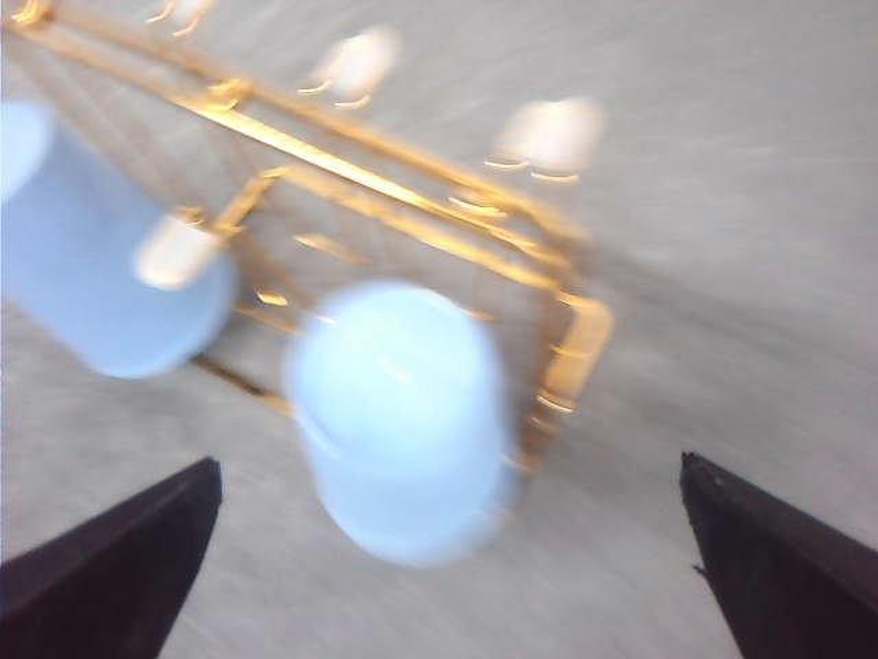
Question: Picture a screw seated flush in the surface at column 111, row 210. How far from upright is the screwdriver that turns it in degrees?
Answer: 83

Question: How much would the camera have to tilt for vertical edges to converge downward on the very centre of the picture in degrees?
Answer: 24

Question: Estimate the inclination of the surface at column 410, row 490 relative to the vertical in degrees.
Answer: 6

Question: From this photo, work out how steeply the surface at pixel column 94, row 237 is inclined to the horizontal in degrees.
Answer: 78

